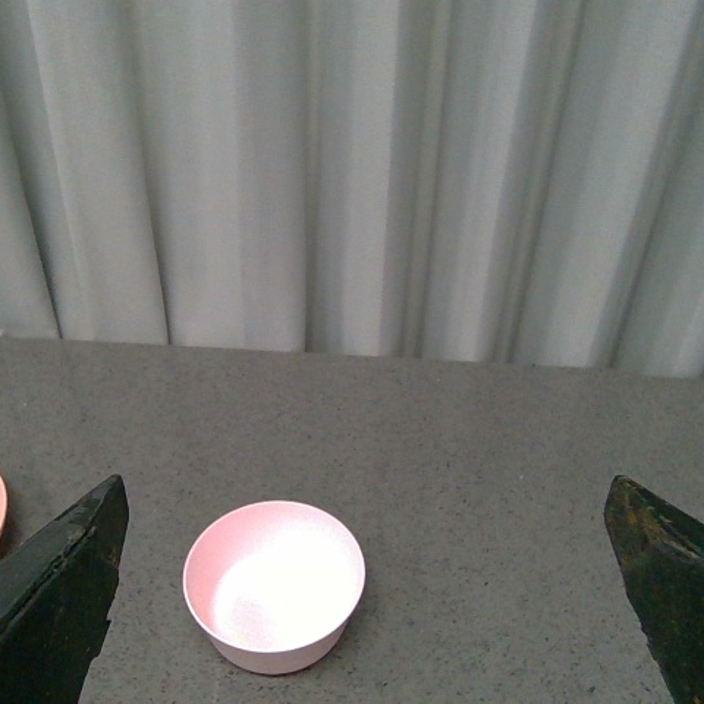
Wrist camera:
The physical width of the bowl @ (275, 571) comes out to 11.7 centimetres.
